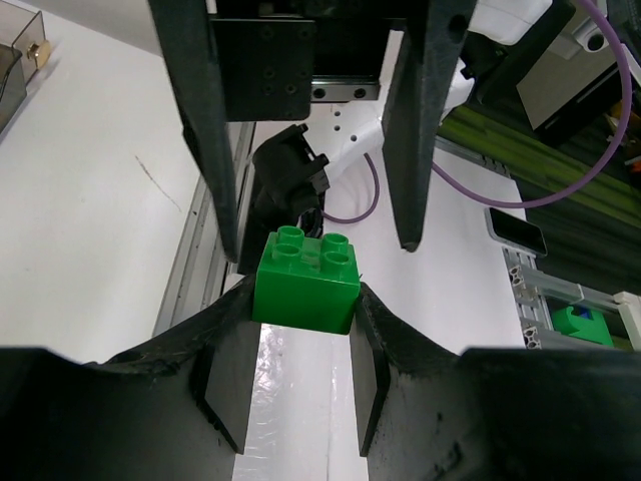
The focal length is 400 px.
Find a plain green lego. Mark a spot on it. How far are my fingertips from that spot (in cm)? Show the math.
Where the fingertips would meet: pixel (304, 288), depth ≈ 14.9 cm
Plain green lego: pixel (307, 281), depth ≈ 11.9 cm
Ahead = object depth - fingertip depth = 11.9 - 14.9 = -3.0 cm
Right of the fingertips ≈ 0.2 cm
Down from the fingertips ≈ -0.5 cm
Distance = √(ahead² + right² + down²) = √((-3.0)² + 0.2² + (-0.5)²) = 3.0 cm
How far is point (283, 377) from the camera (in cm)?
46.0
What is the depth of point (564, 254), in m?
2.449
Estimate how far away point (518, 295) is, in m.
0.711
